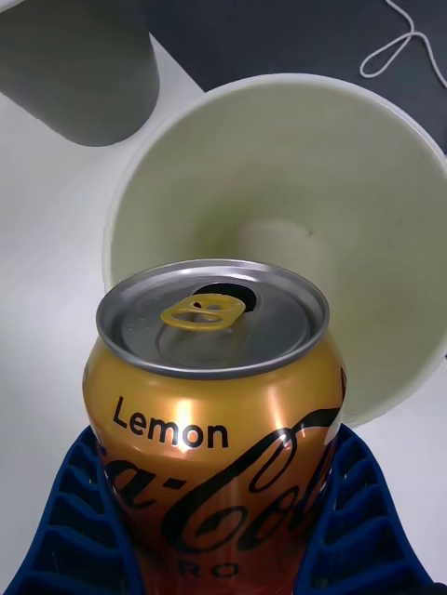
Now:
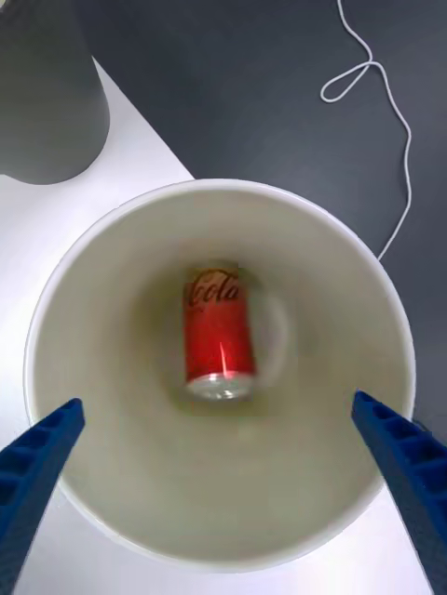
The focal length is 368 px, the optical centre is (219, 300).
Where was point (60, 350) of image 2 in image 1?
[131, 250]
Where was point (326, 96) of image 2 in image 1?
[365, 71]
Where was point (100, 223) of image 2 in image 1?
[169, 120]
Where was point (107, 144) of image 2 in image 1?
[157, 107]
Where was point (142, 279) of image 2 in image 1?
[199, 207]
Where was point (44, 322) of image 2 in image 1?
[119, 214]
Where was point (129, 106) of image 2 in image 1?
[177, 70]
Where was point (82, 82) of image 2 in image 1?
[138, 35]
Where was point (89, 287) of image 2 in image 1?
[156, 196]
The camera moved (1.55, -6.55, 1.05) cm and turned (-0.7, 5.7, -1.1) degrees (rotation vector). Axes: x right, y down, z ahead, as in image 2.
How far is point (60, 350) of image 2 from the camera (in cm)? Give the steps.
Same point in image 1: (131, 250)
Lens distortion: small
Corrected for the turn = (131, 250) rotated by (0.7, -5.7, 1.1) degrees = (92, 242)
Disparity in y = 242 − 350 = -108 px
Pixels from centre = 242 − 300 = -58 px
Depth = (focal length × move down − pixels from centre × move ahead) ÷ disparity = (368 × (-6.55) − (-58) × 1.05) ÷ (-108) = (-2410.4 − (-60.9)) ÷ (-108) = -2349.5 ÷ (-108) = 21.8 cm
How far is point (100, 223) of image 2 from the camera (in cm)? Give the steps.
Same point in image 1: (169, 120)
Lens distortion: small
Corrected for the turn = (169, 120) rotated by (0.7, -5.7, 1.1) degrees = (134, 110)
Disparity in y = 110 − 223 = -113 px
Pixels from centre = 110 − 300 = -190 px
Depth = (focal length × move down − pixels from centre × move ahead) ÷ disparity = (368 × (-6.55) − (-190) × 1.05) ÷ (-113) = (-2410.4 − (-199.5)) ÷ (-113) = -2210.9 ÷ (-113) = 19.6 cm
